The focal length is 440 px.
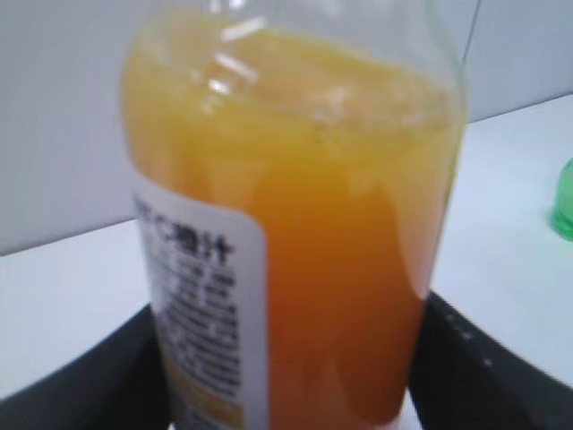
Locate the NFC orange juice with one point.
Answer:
(322, 269)

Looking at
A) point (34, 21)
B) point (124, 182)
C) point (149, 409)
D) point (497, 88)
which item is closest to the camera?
point (149, 409)

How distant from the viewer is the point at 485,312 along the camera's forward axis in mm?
244

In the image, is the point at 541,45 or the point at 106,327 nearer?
the point at 106,327

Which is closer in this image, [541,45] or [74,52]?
[74,52]

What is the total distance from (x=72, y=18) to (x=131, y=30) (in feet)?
0.100

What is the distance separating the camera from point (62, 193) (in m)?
0.273

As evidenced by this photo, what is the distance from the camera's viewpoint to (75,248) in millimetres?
282

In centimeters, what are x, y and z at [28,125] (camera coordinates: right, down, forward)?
(-14.4, -4.2, 24.4)

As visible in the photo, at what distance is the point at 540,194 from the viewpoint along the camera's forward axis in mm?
362

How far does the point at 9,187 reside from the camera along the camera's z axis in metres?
0.255

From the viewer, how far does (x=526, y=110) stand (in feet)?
1.739

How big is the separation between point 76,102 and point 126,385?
215 mm

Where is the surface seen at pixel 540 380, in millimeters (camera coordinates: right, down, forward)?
(43, 30, 76)

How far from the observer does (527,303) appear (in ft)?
0.833

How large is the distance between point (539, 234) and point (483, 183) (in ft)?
0.226

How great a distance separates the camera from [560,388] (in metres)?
0.073

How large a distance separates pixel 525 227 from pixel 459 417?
0.270 metres
